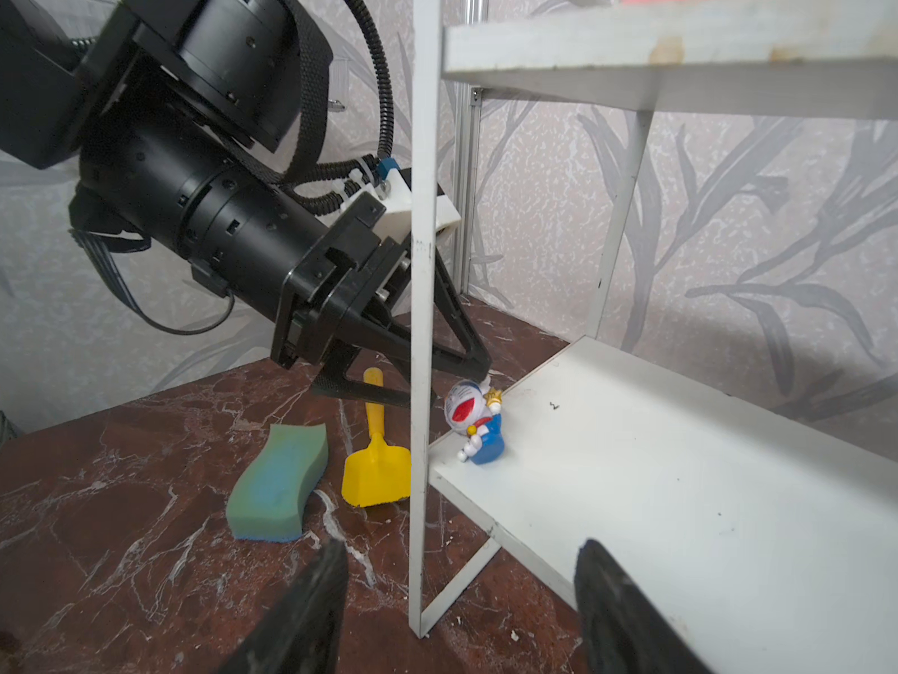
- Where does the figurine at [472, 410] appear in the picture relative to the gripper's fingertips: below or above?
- Above.
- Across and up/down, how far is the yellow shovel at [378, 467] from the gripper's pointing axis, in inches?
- Left: 3.1 inches; down: 8.2 inches.
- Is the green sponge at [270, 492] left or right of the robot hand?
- Left.
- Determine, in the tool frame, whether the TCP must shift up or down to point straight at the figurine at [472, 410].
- Down.
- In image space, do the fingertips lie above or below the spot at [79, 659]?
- Above.
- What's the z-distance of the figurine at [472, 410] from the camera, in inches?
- 8.1 inches.
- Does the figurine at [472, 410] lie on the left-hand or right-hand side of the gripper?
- Right.
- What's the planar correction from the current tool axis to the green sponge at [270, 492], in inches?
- Left: 6.4 inches; down: 7.0 inches.
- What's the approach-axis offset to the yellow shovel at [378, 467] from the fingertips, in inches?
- 9.6 inches.
